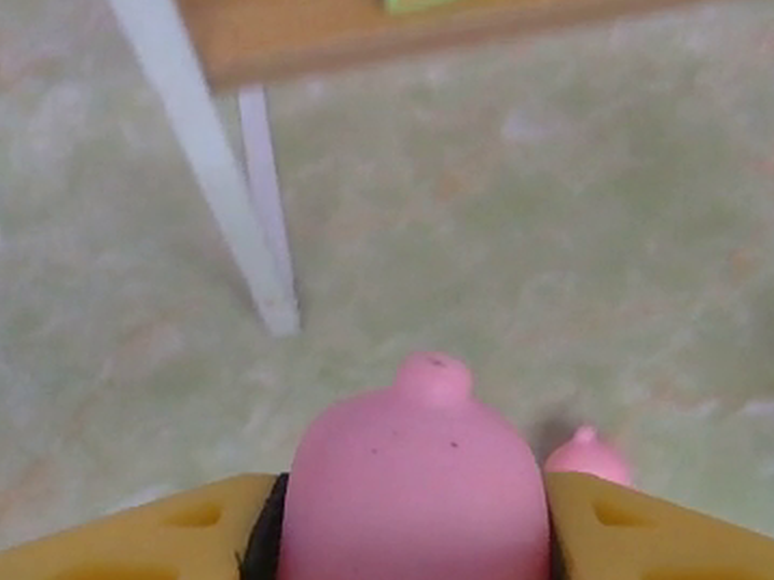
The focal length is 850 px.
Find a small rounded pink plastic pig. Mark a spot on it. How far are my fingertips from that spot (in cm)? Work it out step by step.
Where the fingertips would meet: pixel (406, 460), depth ≈ 9.5 cm
Small rounded pink plastic pig: pixel (412, 568), depth ≈ 7.4 cm
Forward = object depth - fingertip depth = 7.4 - 9.5 = -2.1 cm
Right of the fingertips ≈ 0.0 cm
Down from the fingertips ≈ 0.3 cm
Distance = √(forward² + right² + down²) = √((-2.1)² + 0.0² + 0.3²) = 2.1 cm
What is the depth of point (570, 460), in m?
0.285
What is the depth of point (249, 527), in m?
0.075
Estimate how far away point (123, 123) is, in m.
0.381
